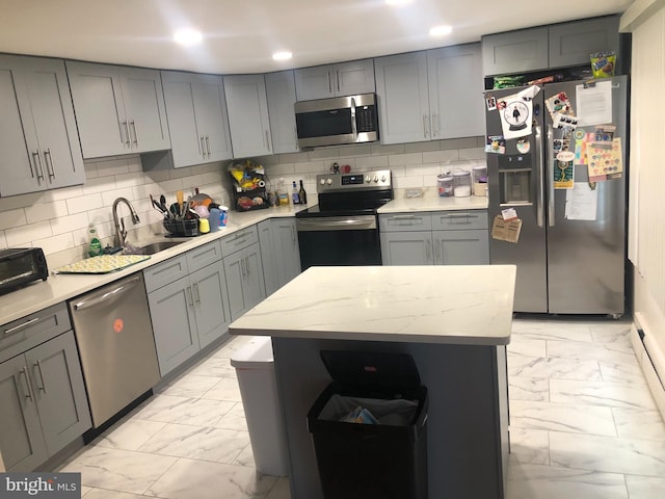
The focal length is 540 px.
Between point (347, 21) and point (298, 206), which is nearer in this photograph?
point (347, 21)

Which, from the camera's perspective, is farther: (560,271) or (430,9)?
(560,271)

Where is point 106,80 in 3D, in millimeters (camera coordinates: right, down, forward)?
(-1474, -1101, 3508)

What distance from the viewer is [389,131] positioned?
4.59 metres

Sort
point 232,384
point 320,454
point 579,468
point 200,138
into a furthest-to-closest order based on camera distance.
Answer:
point 200,138 > point 232,384 > point 579,468 > point 320,454

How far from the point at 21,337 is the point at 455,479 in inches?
80.5

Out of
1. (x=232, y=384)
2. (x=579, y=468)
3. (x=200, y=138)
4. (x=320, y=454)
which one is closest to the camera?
(x=320, y=454)

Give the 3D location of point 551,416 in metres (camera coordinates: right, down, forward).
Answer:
(1.15, 0.88, 2.82)

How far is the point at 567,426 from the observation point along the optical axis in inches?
107

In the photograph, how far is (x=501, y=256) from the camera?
4023 mm

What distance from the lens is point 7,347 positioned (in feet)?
8.13

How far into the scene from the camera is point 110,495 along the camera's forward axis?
8.34 ft

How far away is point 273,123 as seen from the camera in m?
4.95

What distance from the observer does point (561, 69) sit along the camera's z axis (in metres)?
4.02

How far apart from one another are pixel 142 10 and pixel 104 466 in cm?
224

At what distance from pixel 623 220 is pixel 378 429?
9.11 feet

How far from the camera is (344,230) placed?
4.56 metres

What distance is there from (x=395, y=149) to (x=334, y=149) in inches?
23.6

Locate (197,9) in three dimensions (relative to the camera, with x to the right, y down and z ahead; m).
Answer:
(-0.62, -1.10, 2.48)

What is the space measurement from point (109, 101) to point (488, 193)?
2.71 metres

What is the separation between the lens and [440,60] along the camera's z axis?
4.33 m

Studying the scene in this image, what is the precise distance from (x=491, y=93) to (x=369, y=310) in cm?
242

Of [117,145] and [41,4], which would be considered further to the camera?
[117,145]
